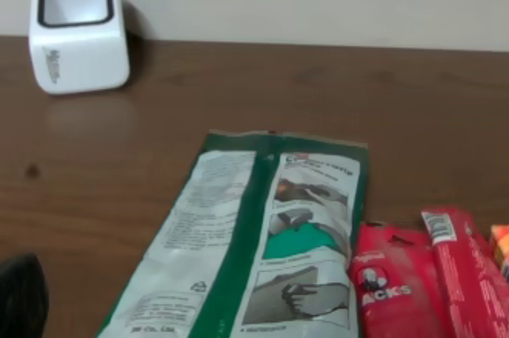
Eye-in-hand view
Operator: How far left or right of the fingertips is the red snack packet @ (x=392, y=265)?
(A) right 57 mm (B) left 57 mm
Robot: A
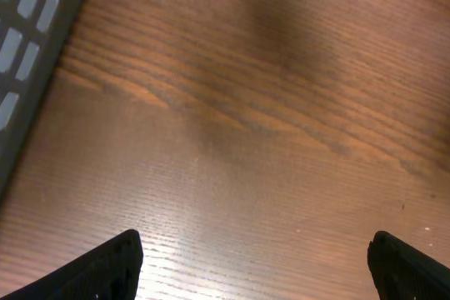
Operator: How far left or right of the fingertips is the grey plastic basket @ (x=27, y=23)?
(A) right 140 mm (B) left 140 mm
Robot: B
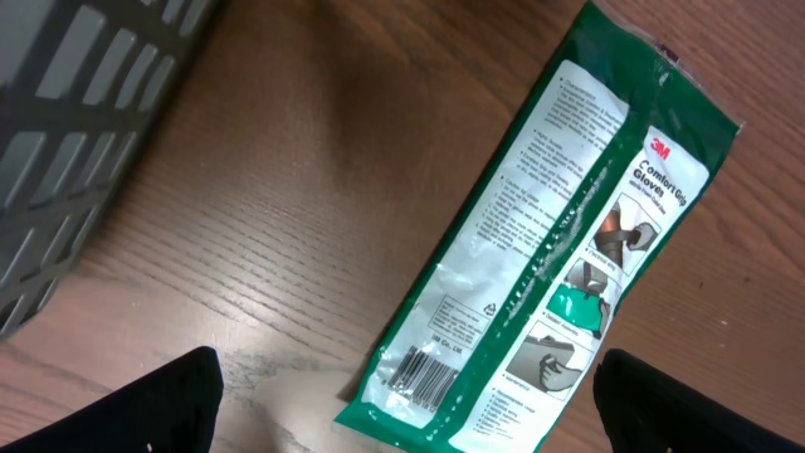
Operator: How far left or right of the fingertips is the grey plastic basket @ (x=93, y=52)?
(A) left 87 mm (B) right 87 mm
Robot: A
